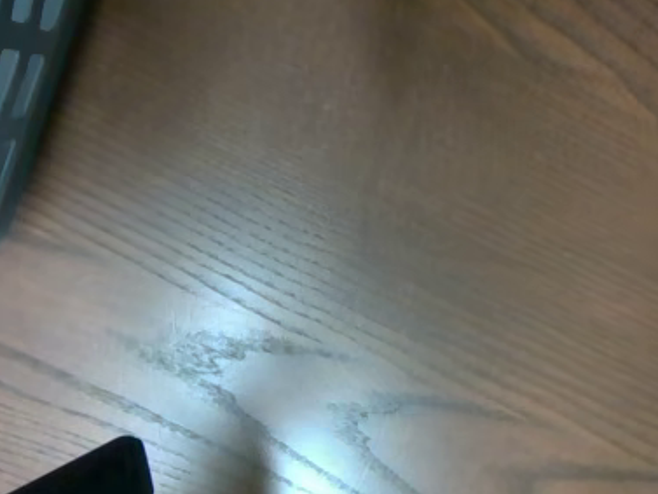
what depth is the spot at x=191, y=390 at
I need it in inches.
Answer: 12.4 inches
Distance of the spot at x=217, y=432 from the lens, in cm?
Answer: 32.1 centimetres
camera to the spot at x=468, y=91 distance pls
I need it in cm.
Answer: 28.2 centimetres
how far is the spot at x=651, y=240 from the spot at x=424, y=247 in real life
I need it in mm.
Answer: 128 millimetres
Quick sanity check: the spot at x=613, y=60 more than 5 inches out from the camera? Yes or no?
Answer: yes
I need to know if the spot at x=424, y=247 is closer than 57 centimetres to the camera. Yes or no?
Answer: yes
